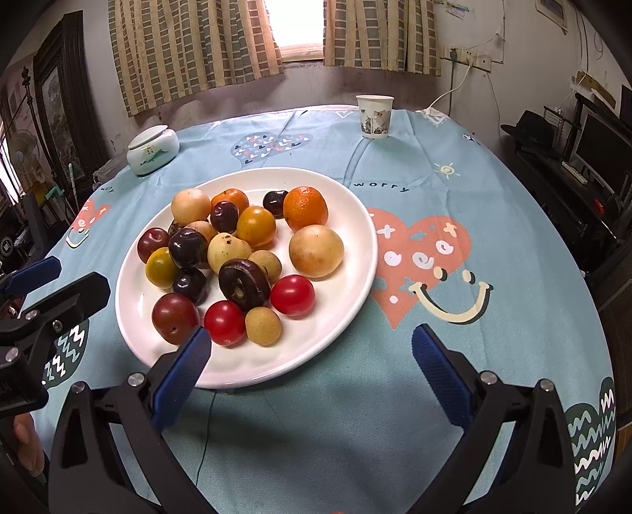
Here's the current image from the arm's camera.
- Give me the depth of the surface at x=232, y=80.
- Looking through the camera, the surface at x=232, y=80 is about 78 centimetres away.
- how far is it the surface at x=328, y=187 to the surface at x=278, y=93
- As the crow flies, the surface at x=328, y=187 to the surface at x=278, y=93 is 97 centimetres.
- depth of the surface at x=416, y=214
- The surface at x=416, y=214 appears at a camera distance of 25 centimetres.
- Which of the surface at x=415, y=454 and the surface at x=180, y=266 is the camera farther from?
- Between the surface at x=415, y=454 and the surface at x=180, y=266, the one lying at greater depth is the surface at x=180, y=266.
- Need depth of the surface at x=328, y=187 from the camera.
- The camera sees the surface at x=328, y=187 at a depth of 25 centimetres.
